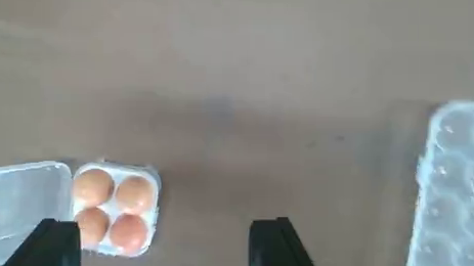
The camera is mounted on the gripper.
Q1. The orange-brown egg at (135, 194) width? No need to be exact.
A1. The orange-brown egg at (135, 194): about 4 centimeters.

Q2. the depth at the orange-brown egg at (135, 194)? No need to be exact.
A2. Roughly 45 centimeters from the viewpoint.

